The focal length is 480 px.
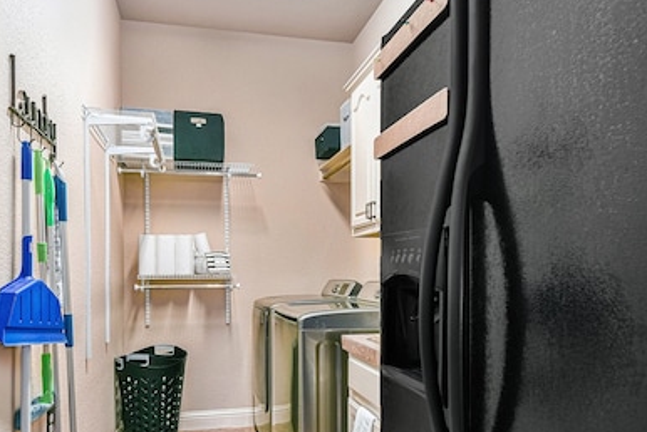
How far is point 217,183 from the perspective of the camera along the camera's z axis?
3624 millimetres

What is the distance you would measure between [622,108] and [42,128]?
63.8 inches

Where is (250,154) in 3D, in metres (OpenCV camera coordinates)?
(-0.57, -0.46, 3.72)

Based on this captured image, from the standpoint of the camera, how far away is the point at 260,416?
3.18m

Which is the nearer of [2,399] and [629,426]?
[629,426]

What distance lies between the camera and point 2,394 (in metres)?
1.21

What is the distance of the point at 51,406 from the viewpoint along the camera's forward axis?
1.48 metres

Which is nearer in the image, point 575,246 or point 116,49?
point 575,246

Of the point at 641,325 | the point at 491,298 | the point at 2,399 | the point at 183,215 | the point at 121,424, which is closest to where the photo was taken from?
the point at 641,325

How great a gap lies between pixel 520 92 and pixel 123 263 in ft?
10.3

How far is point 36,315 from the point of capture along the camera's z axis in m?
1.23

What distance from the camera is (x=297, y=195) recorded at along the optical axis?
379 cm

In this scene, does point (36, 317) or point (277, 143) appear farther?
point (277, 143)

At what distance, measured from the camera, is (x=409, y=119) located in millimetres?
1030

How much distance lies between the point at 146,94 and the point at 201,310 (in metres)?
1.64

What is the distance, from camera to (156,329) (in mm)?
3443

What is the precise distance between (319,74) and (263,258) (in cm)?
152

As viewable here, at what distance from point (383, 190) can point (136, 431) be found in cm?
246

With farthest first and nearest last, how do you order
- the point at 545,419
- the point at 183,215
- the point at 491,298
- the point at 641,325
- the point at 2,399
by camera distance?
1. the point at 183,215
2. the point at 2,399
3. the point at 491,298
4. the point at 545,419
5. the point at 641,325

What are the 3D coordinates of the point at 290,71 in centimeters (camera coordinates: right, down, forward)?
(-27, -112, 386)

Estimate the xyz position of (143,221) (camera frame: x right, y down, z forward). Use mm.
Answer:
(-1319, 49, 3475)

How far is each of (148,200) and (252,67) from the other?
1.28 metres

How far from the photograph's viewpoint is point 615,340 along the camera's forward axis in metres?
0.54
